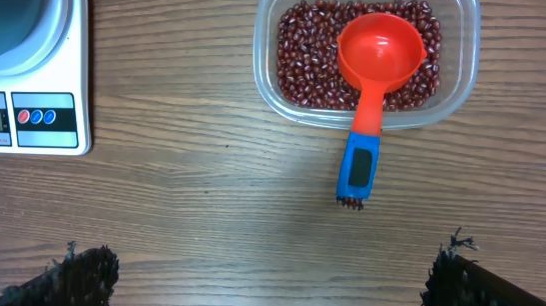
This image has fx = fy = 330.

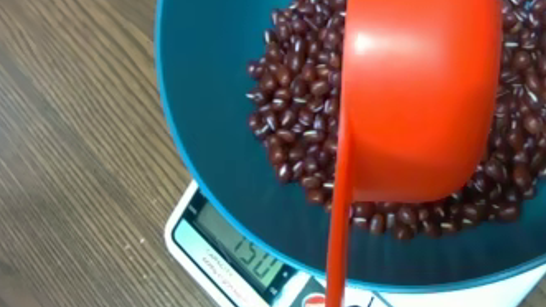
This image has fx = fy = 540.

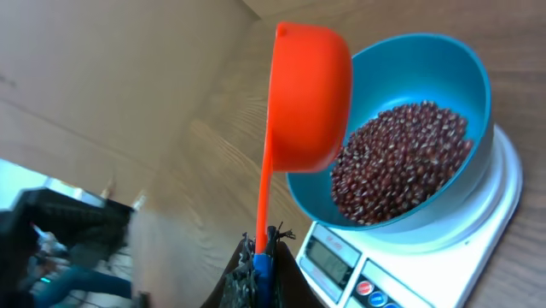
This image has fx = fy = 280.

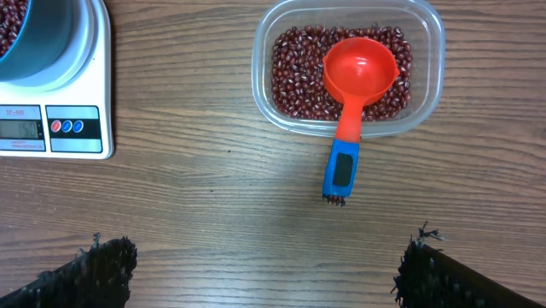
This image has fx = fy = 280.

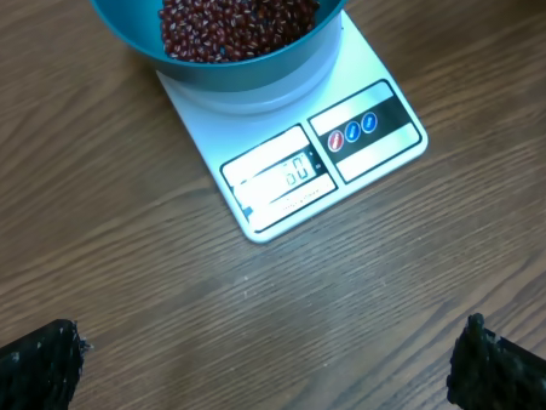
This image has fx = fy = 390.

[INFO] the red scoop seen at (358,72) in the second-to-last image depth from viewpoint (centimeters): 27.1
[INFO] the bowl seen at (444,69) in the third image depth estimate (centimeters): 21.6
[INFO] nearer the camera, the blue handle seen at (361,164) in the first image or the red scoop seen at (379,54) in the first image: blue handle
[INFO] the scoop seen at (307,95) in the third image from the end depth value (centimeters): 9.8
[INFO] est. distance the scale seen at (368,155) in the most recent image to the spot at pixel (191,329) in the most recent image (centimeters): 17.7
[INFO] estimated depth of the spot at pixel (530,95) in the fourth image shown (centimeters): 28.4
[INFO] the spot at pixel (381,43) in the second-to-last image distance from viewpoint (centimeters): 26.6
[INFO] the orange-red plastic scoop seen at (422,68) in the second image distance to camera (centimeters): 10.0
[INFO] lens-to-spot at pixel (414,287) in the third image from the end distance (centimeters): 21.4
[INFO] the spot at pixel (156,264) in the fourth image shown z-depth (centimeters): 33.7
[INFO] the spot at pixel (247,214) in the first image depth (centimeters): 32.4
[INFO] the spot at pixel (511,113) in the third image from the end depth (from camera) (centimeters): 23.9
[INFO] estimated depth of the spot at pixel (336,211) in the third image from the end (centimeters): 24.6
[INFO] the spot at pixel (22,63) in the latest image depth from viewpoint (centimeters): 33.3
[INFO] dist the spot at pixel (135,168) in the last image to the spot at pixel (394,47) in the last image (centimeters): 23.0
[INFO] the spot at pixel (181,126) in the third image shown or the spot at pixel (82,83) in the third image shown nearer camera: spot at pixel (82,83) in the third image shown
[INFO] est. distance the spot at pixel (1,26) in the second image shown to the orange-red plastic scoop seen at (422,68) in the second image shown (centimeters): 35.8
